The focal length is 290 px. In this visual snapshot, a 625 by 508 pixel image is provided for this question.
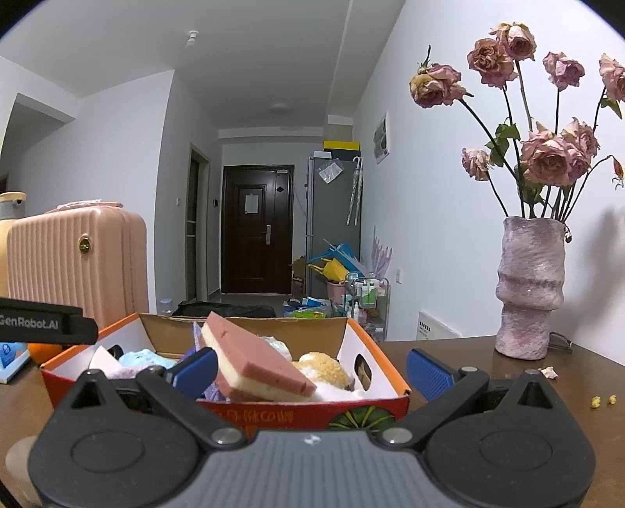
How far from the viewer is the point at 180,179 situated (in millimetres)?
2867

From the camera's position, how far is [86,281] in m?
0.339

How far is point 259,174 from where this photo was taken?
14.543 ft

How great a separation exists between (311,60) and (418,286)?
7.693 feet

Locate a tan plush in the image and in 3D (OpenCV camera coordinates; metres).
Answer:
[324, 369], at (0.011, 0.088, 0.285)

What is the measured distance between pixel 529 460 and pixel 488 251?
96.7 centimetres

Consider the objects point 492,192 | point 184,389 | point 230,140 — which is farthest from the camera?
point 230,140

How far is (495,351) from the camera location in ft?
1.452

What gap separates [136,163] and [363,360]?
2879 mm

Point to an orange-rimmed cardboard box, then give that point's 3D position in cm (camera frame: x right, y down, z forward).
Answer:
(385,365), at (6.6, 7.7, 25.4)

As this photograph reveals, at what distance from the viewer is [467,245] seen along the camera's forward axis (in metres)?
0.962

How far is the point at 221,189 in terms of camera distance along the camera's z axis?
4.437 m

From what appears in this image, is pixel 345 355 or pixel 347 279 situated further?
pixel 347 279

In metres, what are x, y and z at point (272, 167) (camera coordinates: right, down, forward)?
(-0.661, -1.842, 4.411)

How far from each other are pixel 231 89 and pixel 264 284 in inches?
118.97

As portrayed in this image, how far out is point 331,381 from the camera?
280 mm

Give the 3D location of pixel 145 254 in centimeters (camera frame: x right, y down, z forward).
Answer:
(-30.7, -5.1, 46.7)

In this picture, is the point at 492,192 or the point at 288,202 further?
the point at 288,202

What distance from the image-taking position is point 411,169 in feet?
4.946
